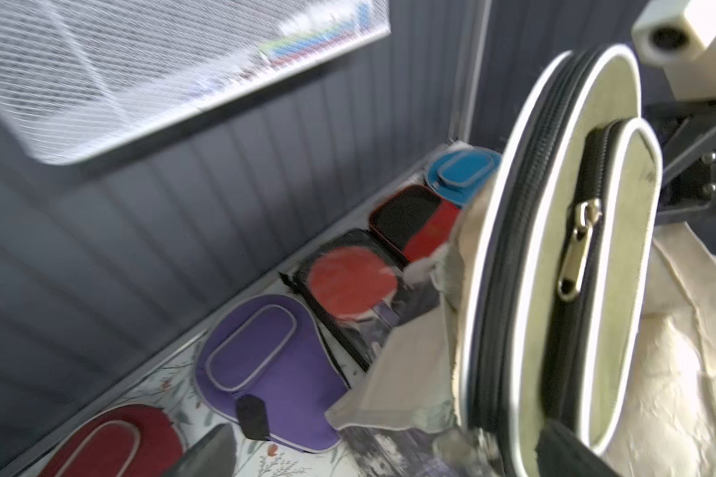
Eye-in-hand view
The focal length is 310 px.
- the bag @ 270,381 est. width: 24.2cm
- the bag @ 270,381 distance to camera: 47.5cm
